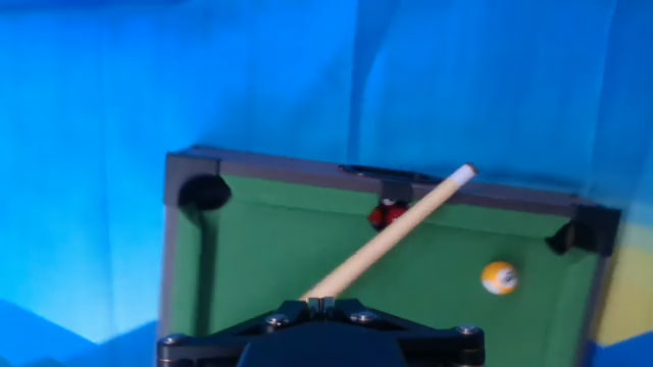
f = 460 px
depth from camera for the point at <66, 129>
15.8 inches

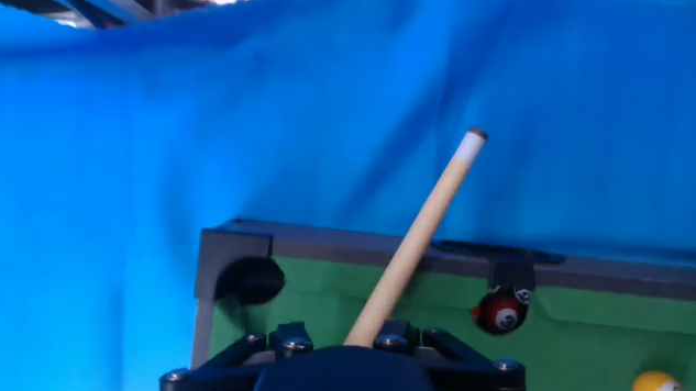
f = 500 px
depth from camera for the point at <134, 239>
13.7 inches

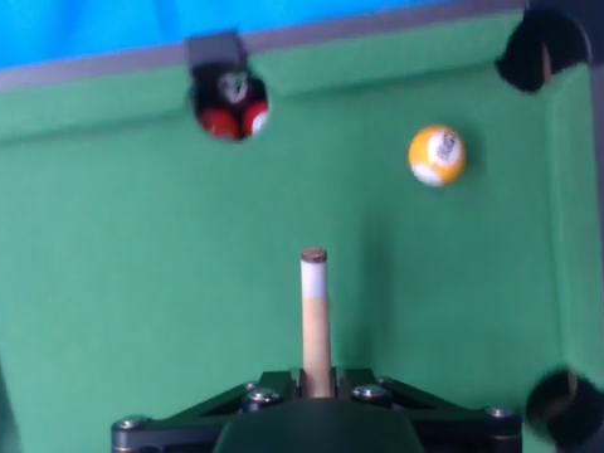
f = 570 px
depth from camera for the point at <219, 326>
11.5 inches

